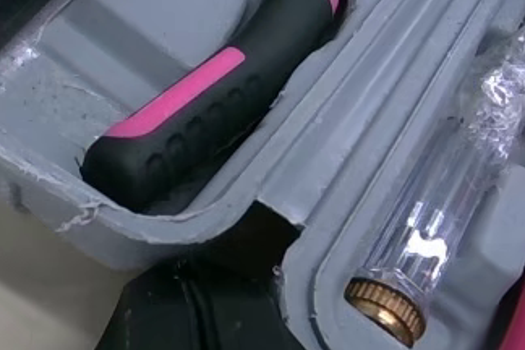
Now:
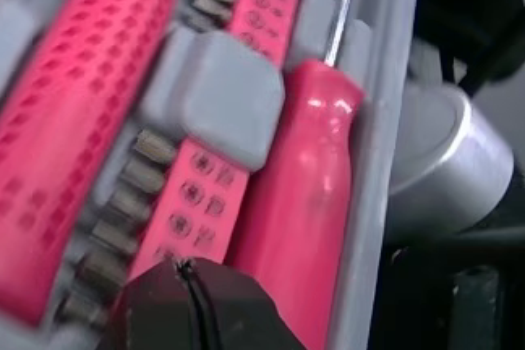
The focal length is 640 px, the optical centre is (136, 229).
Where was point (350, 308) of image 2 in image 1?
out of view
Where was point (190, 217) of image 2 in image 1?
out of view
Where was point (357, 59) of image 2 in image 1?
out of view
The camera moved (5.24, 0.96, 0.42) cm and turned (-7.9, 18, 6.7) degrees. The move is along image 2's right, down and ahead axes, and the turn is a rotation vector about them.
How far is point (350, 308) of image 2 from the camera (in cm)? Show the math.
Match in image 1: out of view, so can't triangulate
Estimated depth ≈ 13.2 cm
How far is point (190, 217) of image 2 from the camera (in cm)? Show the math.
Match in image 1: out of view, so can't triangulate
Estimated depth ≈ 11.9 cm
